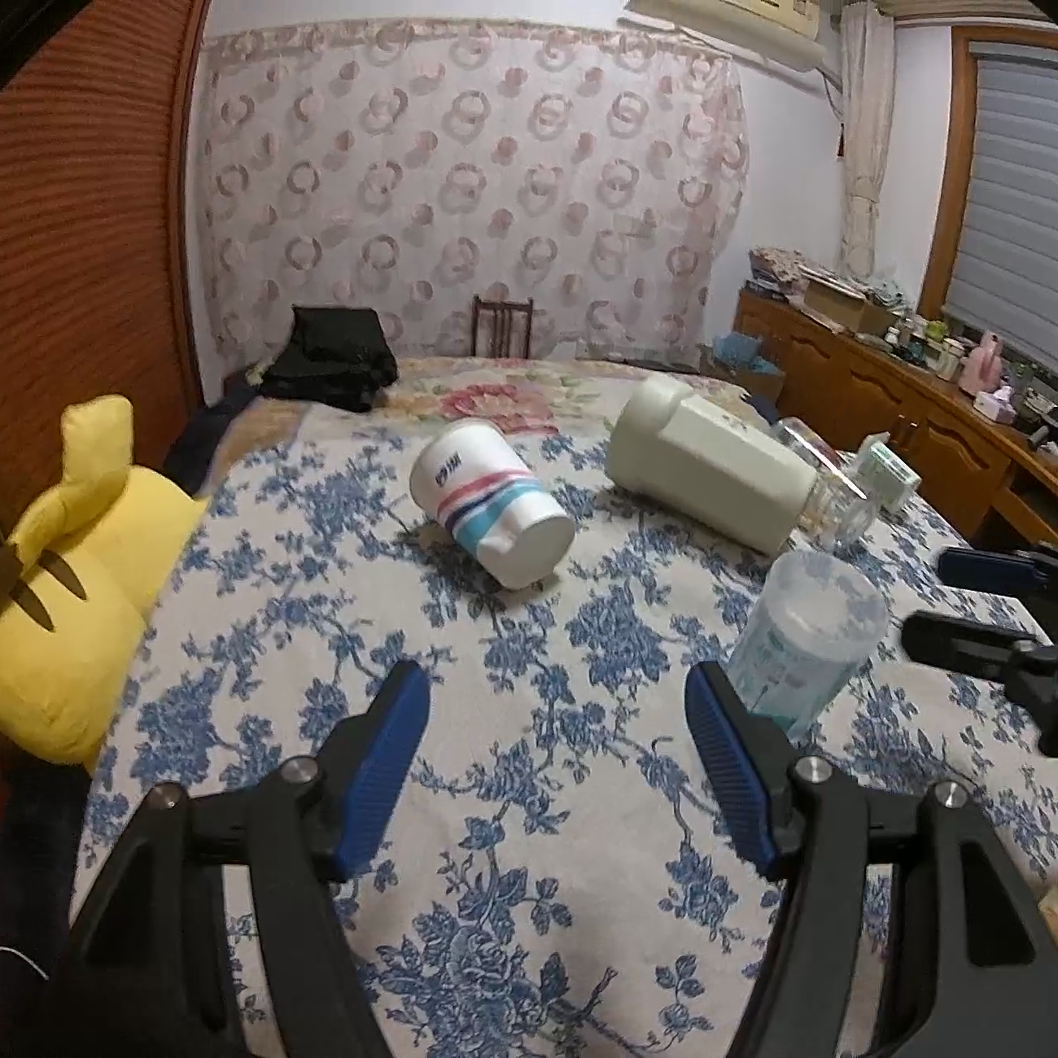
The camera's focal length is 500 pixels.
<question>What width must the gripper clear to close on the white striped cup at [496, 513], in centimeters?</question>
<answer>Maybe 5.9 cm.</answer>
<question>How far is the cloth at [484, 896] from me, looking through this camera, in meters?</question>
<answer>Depth: 0.150 m.</answer>
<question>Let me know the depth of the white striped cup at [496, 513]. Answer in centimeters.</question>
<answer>The camera is 26.1 cm from the white striped cup at [496, 513].</answer>
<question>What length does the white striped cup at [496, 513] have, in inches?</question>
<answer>I'd guess 4.1 in.</answer>
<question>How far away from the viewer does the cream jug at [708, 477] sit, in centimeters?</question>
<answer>Somewhere near 31.5 cm.</answer>
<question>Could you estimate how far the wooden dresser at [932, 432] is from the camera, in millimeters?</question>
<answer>Roughly 1177 mm.</answer>
